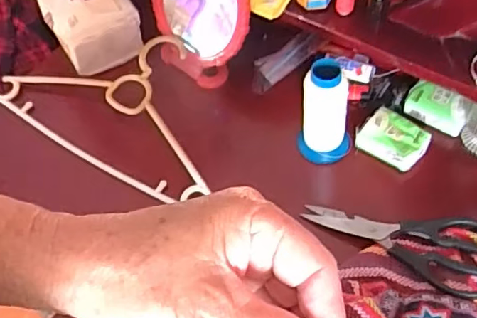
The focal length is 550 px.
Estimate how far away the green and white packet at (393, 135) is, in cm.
63.1
